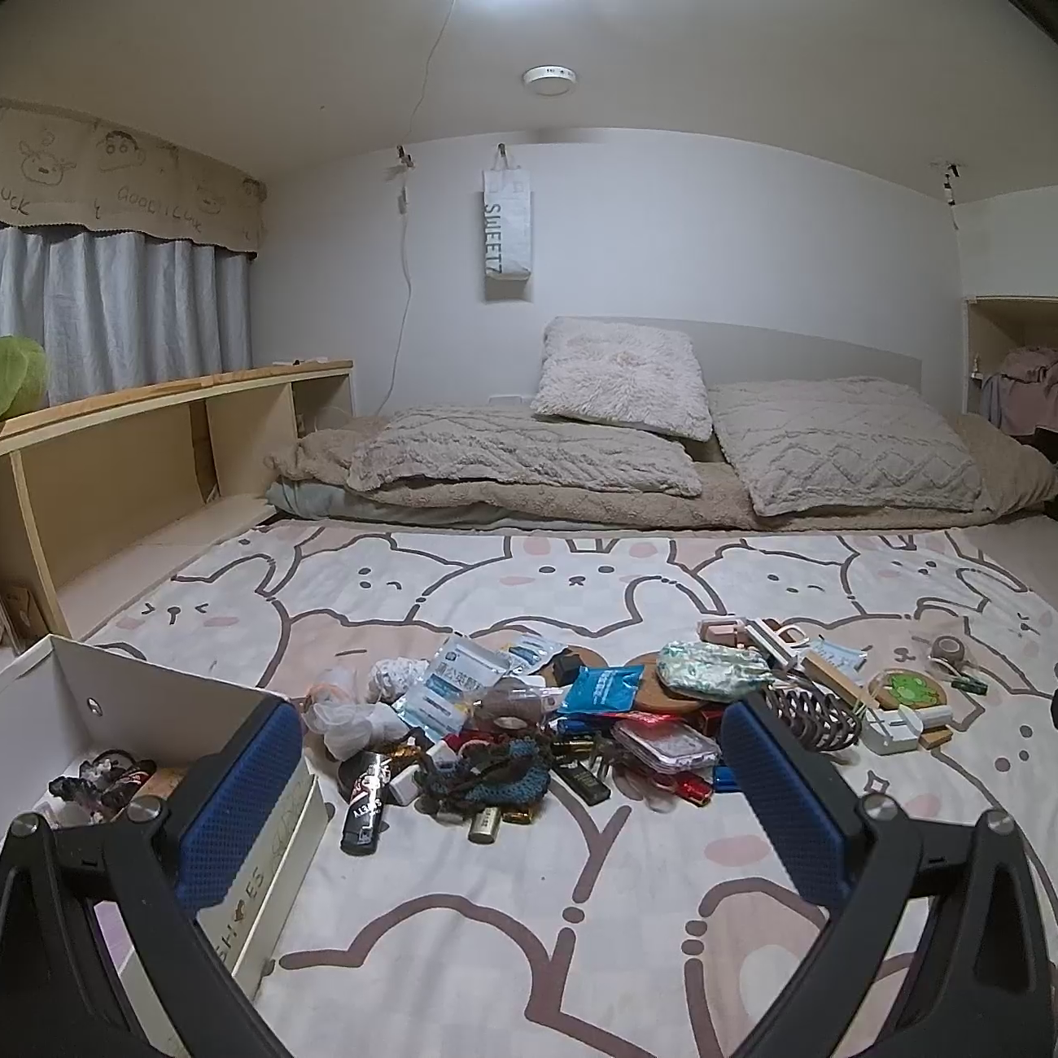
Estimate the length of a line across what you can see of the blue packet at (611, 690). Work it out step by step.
Actual size ≈ 6.2 cm
Edge pixels: (568, 692), (637, 689)
Size in the image = √((637 − 568)² + (692 − 689)²) = 69 px
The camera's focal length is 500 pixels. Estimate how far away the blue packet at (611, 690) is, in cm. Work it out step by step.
Distance from the camera = focal length × actual size / size in the image = 500 × 6.2 / 69 = 44.9 cm
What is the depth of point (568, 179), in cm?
101.2
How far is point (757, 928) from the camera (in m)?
0.210
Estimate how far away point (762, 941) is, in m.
0.200
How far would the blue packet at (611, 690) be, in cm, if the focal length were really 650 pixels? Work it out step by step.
Distance from the camera = focal length × actual size / size in the image = 650 × 6.2 / 69 = 58.4 cm
